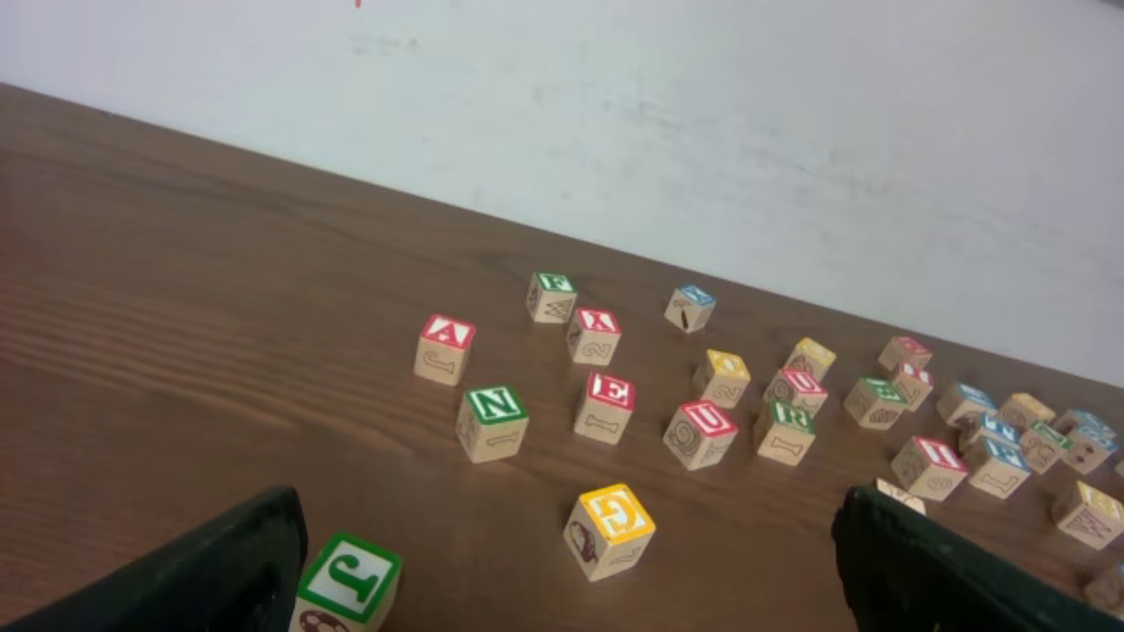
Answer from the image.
Operator: If a person looks straight into the lens, is the yellow-faced cube near (x=720, y=380) on their left side relative to the green-lettered cube near (x=494, y=418)?
1) no
2) yes
Robot: 2) yes
Operator: If I tell someone standing where the camera is to look left of the yellow-faced cube near (x=720, y=380) to find the green-lettered cube near (x=494, y=418), is that correct advice?
1) no
2) yes
Robot: 2) yes
